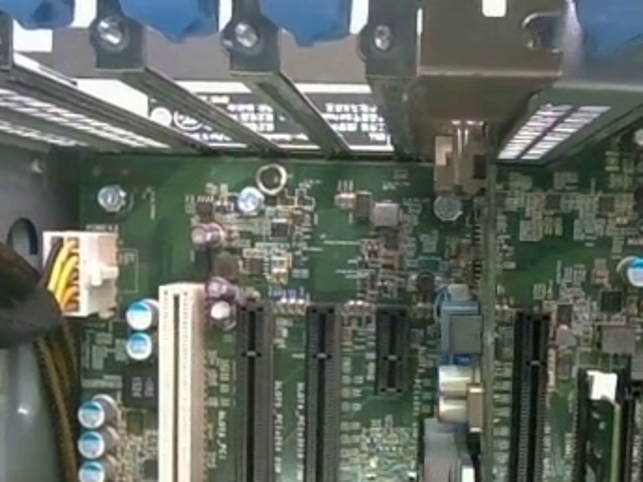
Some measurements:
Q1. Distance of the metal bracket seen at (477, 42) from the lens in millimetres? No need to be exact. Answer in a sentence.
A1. I'd say 106 millimeters.

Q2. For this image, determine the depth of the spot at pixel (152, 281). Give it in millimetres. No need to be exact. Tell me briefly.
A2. 227 millimeters.

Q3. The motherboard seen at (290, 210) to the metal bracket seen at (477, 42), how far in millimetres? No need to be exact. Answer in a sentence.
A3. The distance is about 122 millimeters.

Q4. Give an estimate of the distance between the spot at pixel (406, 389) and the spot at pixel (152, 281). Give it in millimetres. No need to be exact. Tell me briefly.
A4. Straight line: 82 millimeters.

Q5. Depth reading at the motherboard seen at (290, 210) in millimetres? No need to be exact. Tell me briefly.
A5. Roughly 222 millimeters.

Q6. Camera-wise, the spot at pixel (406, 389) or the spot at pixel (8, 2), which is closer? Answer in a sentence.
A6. It's the spot at pixel (8, 2).

